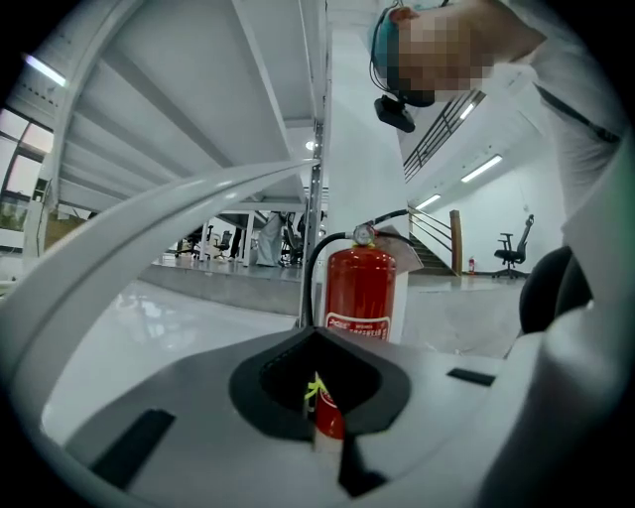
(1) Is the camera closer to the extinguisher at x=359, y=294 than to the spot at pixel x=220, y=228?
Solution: Yes.
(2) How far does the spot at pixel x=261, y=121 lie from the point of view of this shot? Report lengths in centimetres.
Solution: 17.7 centimeters.
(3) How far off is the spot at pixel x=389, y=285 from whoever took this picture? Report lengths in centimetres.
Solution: 22.5 centimeters.
